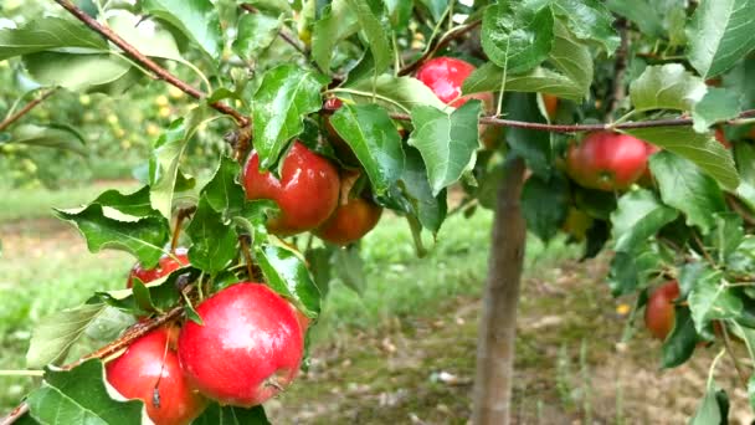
From this photo, how wide is the ripe red apple located at x=242, y=346? Use centimetres. -> My estimate is 7.5 cm.
Let me know the length of the green leaf located at x=543, y=77. Use centimetres. -> 8.7 cm.
The green leaf located at x=543, y=77 width? Use centimetres. -> The green leaf located at x=543, y=77: about 4.6 cm.
What is the distance between the camera and the dark green leaf located at x=119, y=231? Use centimetres. -> Estimated at 70.5 cm.
What's the z-distance of the green leaf located at x=543, y=77 from the camera? Use centimetres. -> It's about 72.0 cm away.
Distance of the green leaf located at x=543, y=77 relative to the dark green leaf located at x=119, y=231? Use centimetres. -> roughly 28.9 cm
the depth at the ripe red apple located at x=242, y=346? Use centimetres. -> Approximately 66.5 cm.
